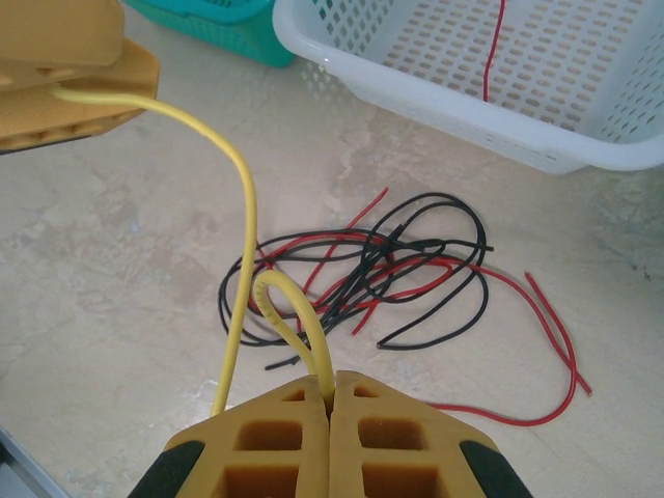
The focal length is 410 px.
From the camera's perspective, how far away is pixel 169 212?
385 millimetres

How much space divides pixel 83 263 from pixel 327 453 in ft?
1.339

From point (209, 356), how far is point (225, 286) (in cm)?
5.9

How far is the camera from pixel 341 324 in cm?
32.1

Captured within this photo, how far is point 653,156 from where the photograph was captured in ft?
0.659

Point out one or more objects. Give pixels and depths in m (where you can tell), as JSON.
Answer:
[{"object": "yellow cable", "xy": [247, 208]}, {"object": "red wire", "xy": [493, 52]}, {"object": "white basket", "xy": [436, 104], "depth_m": 0.237}]

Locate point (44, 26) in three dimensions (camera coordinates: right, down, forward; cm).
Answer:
(-5.7, -4.4, 8.2)

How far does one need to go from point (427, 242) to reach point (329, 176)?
0.103 meters

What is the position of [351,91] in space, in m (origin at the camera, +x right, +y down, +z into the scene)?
(0.020, -0.142, 0.373)

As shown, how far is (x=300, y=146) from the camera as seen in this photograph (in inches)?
14.60

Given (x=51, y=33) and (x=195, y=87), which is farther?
(x=195, y=87)

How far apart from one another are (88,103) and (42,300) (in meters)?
0.359

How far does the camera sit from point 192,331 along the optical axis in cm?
34.9

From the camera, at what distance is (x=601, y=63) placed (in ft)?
1.051

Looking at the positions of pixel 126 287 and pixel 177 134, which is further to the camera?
pixel 177 134

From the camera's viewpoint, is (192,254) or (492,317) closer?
(492,317)

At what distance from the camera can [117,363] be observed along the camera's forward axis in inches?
14.06

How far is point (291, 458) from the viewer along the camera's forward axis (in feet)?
0.199
